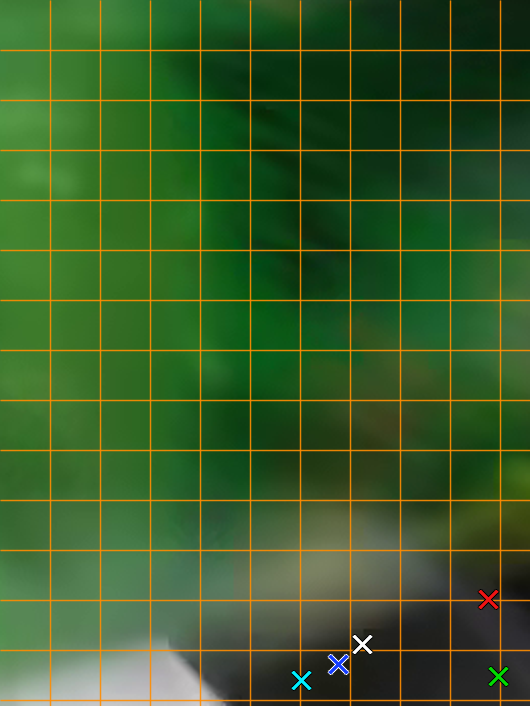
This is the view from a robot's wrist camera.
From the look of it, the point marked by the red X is 0.103 m from the camera.
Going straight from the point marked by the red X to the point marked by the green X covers 0.090 m.
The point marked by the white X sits 0.178 m from the camera.
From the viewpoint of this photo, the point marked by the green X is 0.185 m away.
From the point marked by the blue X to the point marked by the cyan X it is 0.008 m.
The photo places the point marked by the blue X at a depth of 0.174 m.
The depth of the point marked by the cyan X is 0.169 m.
